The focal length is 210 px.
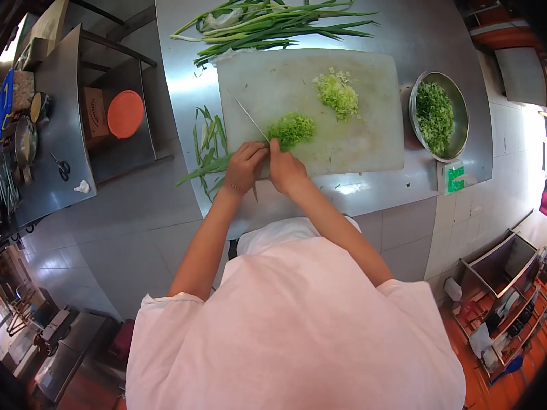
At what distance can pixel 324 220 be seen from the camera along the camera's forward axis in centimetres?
36.8

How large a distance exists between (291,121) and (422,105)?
1.287ft

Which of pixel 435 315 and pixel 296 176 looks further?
pixel 296 176

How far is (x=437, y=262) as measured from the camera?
5.866 feet

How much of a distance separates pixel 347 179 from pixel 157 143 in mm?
1100

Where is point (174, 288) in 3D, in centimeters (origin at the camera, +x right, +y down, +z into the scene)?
(-18.2, 15.7, 33.9)

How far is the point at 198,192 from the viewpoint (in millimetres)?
542

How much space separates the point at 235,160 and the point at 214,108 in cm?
16.4

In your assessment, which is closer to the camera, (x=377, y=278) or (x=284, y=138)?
(x=377, y=278)

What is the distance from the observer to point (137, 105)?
954mm

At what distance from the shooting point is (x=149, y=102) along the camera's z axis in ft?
3.256

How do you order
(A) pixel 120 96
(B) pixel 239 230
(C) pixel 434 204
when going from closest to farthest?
(B) pixel 239 230
(A) pixel 120 96
(C) pixel 434 204

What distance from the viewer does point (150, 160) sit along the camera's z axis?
1.157m

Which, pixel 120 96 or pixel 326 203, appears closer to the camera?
pixel 326 203

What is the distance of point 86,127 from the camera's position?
80.9cm

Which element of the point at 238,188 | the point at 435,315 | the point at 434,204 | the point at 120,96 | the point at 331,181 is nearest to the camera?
the point at 435,315

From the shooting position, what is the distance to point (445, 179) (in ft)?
1.606

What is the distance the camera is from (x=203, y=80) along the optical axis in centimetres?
44.4

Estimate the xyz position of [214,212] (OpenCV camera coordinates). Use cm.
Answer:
(-12.5, 1.6, 43.2)

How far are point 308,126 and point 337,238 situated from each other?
270mm

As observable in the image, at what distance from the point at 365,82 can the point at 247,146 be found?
35.1 cm

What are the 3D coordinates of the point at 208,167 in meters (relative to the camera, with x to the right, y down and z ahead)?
(-0.166, -0.096, 0.512)

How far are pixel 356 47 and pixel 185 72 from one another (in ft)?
1.520
